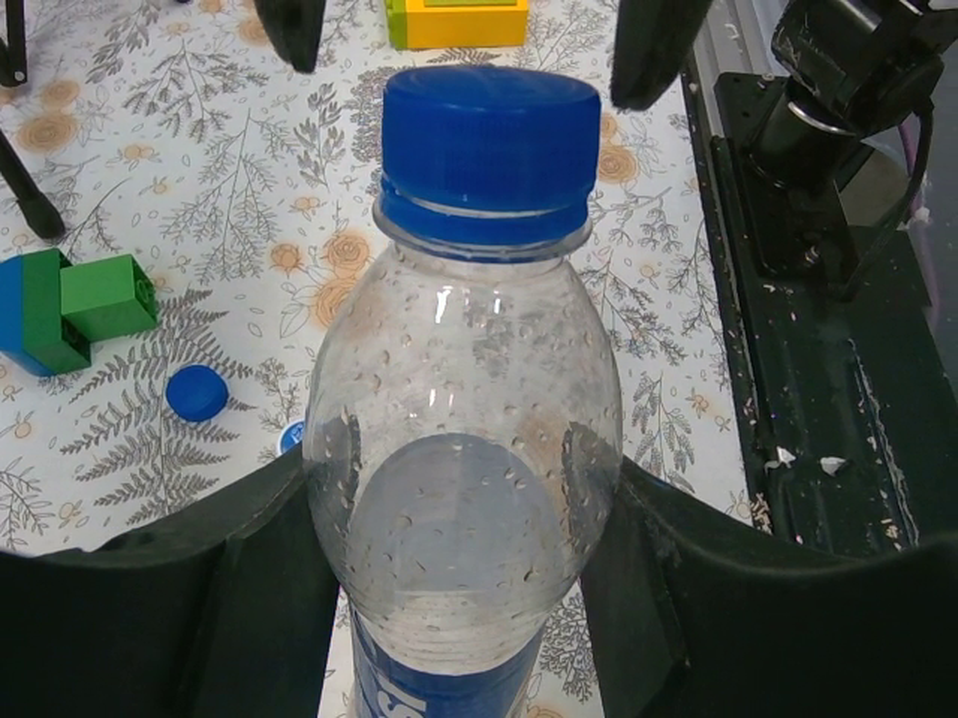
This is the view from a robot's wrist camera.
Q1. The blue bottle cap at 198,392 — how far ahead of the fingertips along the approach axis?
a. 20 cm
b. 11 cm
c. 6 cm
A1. b.

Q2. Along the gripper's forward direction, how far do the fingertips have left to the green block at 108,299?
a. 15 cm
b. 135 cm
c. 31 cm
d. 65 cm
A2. a.

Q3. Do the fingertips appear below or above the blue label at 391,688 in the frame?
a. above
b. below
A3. a.

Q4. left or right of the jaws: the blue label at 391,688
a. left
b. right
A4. a.

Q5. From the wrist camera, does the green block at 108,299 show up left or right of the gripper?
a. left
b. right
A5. a.

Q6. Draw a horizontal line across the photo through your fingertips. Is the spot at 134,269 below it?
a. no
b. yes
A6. a.

